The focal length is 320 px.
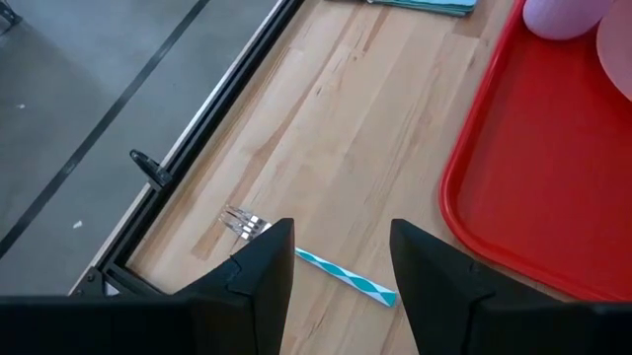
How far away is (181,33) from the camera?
1.84 m

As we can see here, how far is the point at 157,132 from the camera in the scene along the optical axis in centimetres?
157.1

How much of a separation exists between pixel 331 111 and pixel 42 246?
5.457 feet

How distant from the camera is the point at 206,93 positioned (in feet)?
5.29

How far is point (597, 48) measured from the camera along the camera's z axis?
0.36m

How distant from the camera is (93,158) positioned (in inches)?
62.23

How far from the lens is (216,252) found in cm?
37.1

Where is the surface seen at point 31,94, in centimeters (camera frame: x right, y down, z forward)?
(-168.4, -50.4, 185.6)

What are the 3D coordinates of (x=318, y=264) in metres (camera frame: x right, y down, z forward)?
(0.000, 0.091, 0.341)

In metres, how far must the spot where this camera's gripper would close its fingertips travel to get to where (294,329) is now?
0.26

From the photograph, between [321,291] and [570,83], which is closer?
[321,291]

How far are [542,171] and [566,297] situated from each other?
5.06 inches

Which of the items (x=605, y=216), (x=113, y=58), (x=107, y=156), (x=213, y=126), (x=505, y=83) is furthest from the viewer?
(x=113, y=58)

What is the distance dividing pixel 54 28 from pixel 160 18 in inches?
30.74

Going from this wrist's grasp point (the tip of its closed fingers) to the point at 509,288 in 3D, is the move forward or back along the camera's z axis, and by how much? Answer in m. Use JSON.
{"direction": "back", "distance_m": 0.048}

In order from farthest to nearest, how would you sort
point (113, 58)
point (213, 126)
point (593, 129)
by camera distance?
point (113, 58), point (213, 126), point (593, 129)

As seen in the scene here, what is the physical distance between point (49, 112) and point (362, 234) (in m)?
2.14

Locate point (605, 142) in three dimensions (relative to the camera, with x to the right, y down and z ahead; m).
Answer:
(0.310, -0.040, 0.340)

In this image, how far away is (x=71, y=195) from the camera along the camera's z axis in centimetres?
151.2

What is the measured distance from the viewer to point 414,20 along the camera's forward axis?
0.46 m

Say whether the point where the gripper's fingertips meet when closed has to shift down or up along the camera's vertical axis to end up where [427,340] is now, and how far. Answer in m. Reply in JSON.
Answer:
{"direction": "down", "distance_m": 0.022}

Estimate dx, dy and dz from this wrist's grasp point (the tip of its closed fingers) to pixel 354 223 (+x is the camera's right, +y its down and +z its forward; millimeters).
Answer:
(30, 29, 248)

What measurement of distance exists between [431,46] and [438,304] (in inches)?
17.17

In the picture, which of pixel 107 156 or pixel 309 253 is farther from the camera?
pixel 107 156

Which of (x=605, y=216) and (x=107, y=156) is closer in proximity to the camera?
(x=605, y=216)

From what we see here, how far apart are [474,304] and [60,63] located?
2.56m

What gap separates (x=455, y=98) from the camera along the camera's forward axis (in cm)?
39.7
